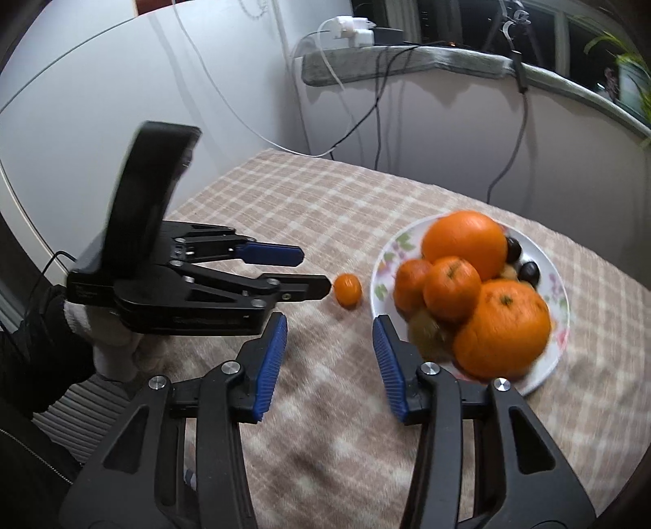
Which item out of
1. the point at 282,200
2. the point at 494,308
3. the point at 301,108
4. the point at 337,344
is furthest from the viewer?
the point at 301,108

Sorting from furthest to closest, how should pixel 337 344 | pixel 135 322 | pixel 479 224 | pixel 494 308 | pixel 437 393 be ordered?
1. pixel 337 344
2. pixel 479 224
3. pixel 494 308
4. pixel 135 322
5. pixel 437 393

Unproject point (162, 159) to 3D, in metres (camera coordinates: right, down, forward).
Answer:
(-0.072, -0.042, 0.086)

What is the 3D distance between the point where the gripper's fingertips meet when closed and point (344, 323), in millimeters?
80

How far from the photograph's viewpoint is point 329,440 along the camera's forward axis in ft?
0.455

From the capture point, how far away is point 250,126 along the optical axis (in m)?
0.472

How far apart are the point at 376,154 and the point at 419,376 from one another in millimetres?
525

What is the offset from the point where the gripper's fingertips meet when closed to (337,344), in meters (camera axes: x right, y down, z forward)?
(0.007, 0.033, 0.063)

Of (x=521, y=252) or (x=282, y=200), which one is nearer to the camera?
(x=521, y=252)

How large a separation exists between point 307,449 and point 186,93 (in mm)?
530

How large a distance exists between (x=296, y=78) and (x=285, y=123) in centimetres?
11.8

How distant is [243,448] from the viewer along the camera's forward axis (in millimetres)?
138

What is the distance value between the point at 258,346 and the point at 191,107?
0.462 metres

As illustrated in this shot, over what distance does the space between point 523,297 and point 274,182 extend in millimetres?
372

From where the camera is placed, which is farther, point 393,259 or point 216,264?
point 216,264

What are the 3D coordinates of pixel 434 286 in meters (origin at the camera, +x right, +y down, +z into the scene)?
(0.062, 0.017, 0.134)

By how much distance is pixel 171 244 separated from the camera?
0.150 m

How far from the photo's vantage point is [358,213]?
0.303m

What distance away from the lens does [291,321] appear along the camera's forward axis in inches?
8.38

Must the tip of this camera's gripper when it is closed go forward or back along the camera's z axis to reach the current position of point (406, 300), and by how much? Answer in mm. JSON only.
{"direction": "forward", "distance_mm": 35}

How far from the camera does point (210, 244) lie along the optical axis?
17.9 cm

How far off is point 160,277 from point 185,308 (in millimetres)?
29

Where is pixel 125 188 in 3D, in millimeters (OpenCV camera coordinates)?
(-90, -31, 82)

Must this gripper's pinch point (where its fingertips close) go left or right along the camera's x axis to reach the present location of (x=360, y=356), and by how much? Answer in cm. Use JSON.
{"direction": "right", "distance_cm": 2.4}

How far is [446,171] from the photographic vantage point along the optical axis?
435 millimetres

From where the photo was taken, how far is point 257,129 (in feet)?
1.610

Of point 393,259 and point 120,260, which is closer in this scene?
point 120,260
